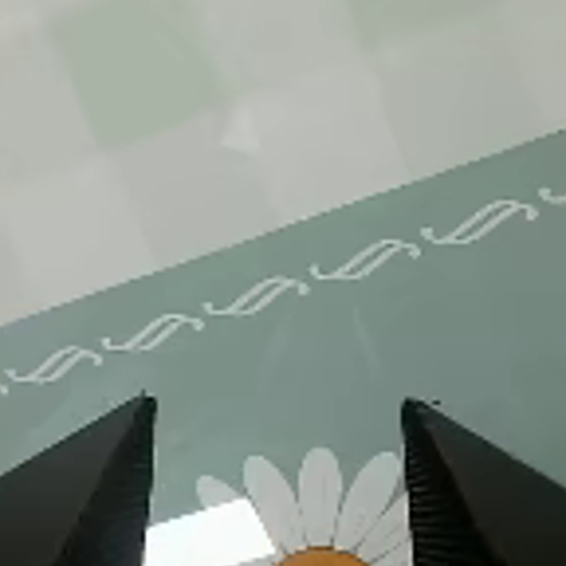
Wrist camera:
Q: Of the spot at 1,414 and the spot at 33,56, which sits deeper in the scene?
A. the spot at 33,56
B. the spot at 1,414
A: B.
Q: Depth of the spot at 49,237 from the viewer?
A. 11 inches
B. 20 inches
C. 4 inches
D. 6 inches
A: A.
Q: Tell me if the spot at 265,21 is nearer to the camera than 20 inches.
A. Yes
B. No
A: A.
